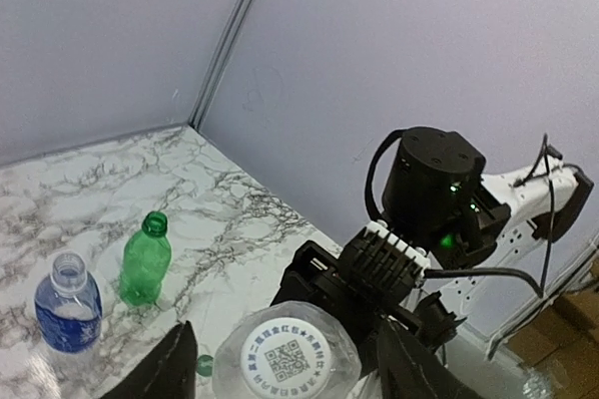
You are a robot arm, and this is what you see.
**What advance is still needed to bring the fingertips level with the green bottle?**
To be level with the green bottle, the gripper must still advance 23.4 cm.

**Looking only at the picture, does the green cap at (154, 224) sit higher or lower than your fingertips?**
The green cap at (154, 224) is higher in the picture.

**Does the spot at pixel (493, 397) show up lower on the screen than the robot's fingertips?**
Yes.

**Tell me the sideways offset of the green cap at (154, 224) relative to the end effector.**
Measured sideways from the fingers, the position of the green cap at (154, 224) is 15.2 cm left.

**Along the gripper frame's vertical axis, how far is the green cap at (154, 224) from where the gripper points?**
The up/down move of the end effector in its own frame that lines it up with the green cap at (154, 224) is 12.8 cm down.

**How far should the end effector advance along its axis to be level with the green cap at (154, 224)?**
Along the gripper's pointing direction, the green cap at (154, 224) lies ahead of the fingertips by 24.4 cm.

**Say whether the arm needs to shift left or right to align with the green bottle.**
The side of the gripper that the green bottle is on is the left.

